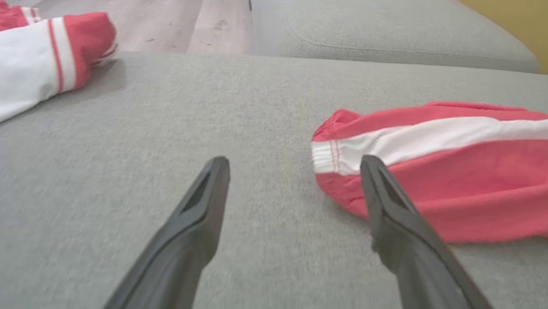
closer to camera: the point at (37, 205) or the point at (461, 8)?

It looks like the point at (37, 205) is nearer.

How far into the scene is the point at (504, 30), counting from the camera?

It's 73.5 centimeters away.

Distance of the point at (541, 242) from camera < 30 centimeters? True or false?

True.

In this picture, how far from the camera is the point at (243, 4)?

About 178.7 centimeters.

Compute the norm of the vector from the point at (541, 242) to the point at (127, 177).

It's about 27.9 centimeters.

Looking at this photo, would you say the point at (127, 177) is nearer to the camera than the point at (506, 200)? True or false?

False.

